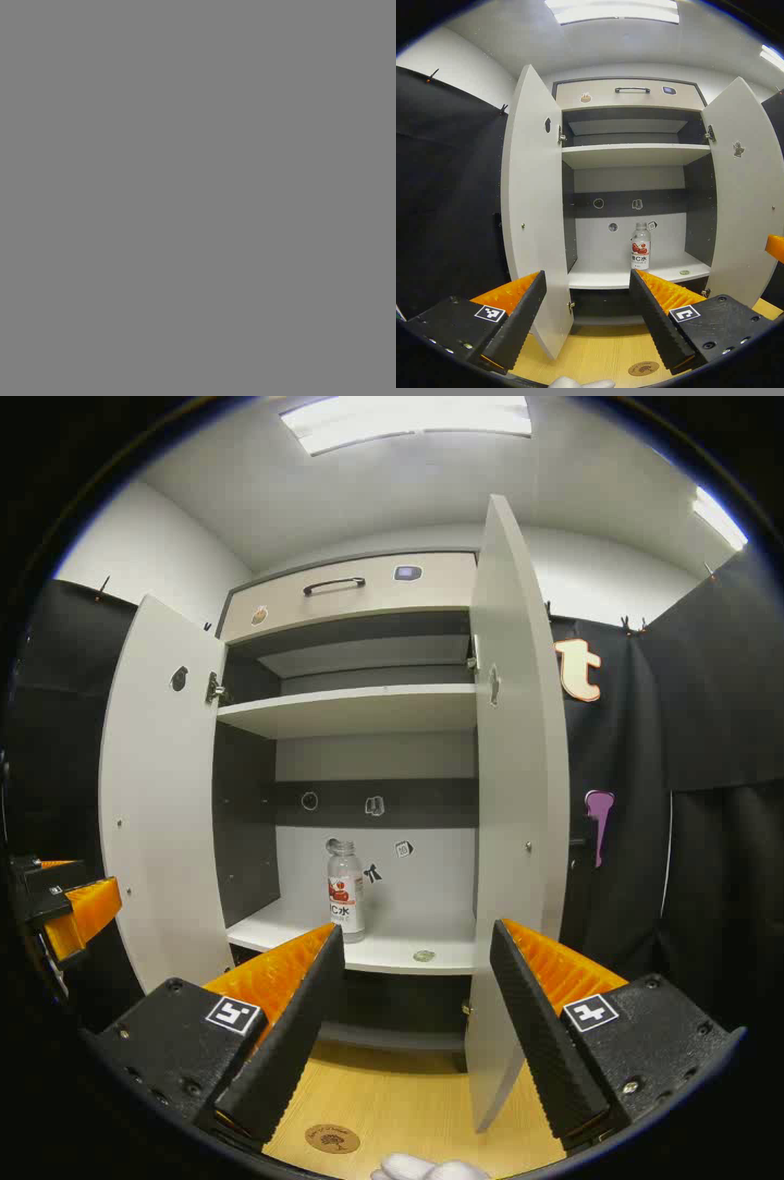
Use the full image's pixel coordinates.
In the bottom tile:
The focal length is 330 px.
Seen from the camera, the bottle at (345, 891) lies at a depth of 52cm.
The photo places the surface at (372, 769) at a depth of 71cm.
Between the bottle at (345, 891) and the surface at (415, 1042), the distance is 34cm.
